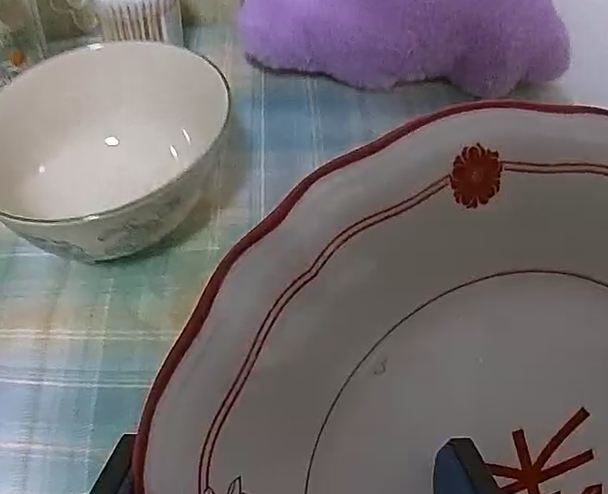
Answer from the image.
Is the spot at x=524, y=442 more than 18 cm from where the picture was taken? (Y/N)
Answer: N
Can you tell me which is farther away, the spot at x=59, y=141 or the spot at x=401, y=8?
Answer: The spot at x=401, y=8
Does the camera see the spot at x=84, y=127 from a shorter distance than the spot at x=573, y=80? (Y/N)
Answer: Y
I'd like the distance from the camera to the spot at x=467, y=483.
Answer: Around 9.6 cm
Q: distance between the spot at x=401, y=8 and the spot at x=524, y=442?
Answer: Around 27.4 cm
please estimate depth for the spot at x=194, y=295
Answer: Around 25.8 cm
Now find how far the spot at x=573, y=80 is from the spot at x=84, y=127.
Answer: Around 42.2 cm
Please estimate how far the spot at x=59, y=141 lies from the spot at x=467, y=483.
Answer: Around 25.1 cm
